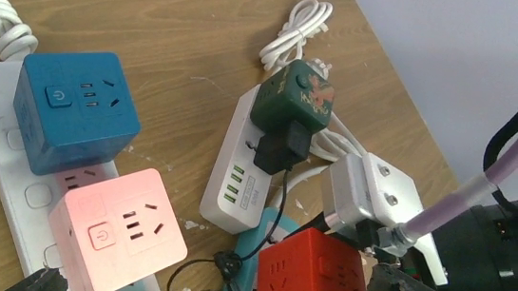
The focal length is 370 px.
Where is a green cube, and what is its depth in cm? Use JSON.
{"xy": [295, 94], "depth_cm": 33.5}
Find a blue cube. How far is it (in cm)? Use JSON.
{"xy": [75, 109], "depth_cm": 21.9}
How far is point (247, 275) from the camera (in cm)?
31.6
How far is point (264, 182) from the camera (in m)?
0.361
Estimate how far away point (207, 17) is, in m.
0.442
